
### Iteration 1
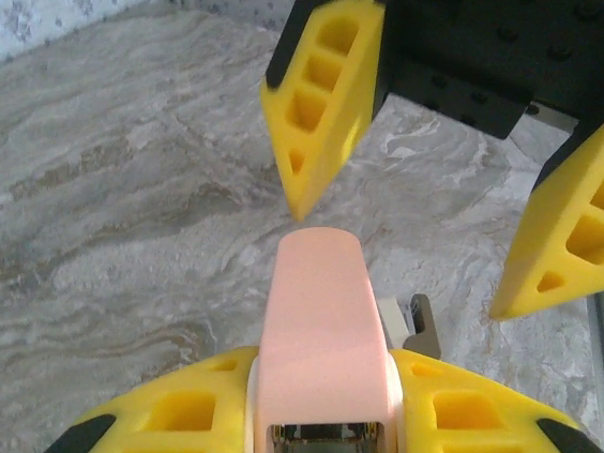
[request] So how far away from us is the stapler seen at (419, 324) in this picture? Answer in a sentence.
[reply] The camera is 30.3 cm from the stapler seen at (419, 324).

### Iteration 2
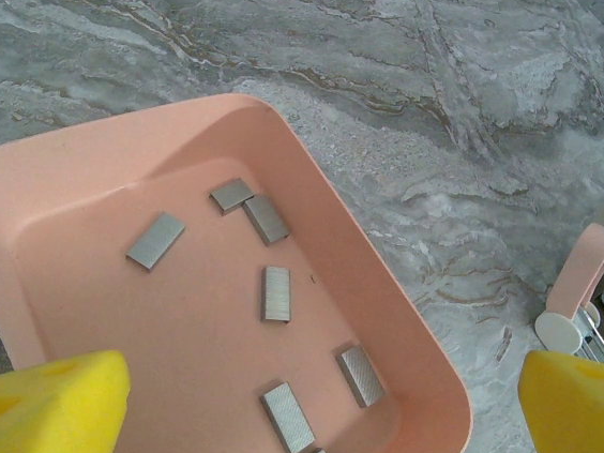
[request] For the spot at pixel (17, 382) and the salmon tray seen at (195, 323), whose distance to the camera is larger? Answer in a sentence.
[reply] The salmon tray seen at (195, 323) is more distant.

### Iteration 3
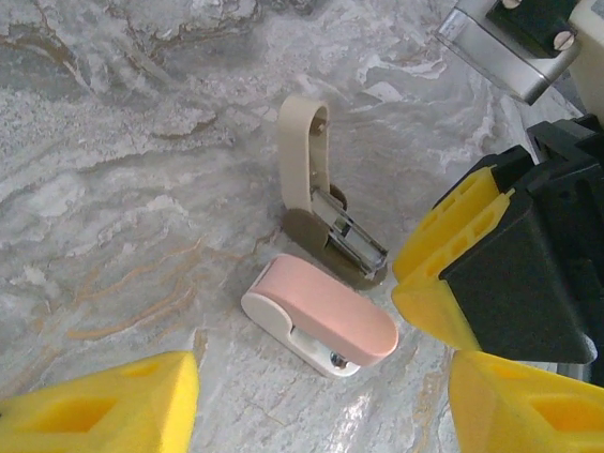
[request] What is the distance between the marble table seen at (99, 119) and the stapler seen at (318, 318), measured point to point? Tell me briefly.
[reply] roughly 14.6 cm
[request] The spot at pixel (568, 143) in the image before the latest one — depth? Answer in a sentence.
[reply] It's about 36.2 cm away.
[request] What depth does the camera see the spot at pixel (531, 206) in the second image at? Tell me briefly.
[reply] Close to 30.4 cm.
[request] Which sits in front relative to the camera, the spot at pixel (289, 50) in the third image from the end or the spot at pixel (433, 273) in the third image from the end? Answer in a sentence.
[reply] The closer one is the spot at pixel (289, 50) in the third image from the end.
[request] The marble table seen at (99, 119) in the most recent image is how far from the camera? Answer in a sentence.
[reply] Its depth is about 21.0 cm.
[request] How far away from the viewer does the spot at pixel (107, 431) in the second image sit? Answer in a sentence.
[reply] I'd estimate 8.9 cm.
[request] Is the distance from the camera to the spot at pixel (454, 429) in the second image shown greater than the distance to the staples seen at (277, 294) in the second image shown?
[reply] no
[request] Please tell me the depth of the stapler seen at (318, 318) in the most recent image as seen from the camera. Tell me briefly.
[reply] Close to 17.4 cm.
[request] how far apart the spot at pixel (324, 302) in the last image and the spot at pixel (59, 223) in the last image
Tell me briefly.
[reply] Looks like 11.7 cm.
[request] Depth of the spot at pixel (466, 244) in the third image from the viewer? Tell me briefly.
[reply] 14.9 cm from the camera.
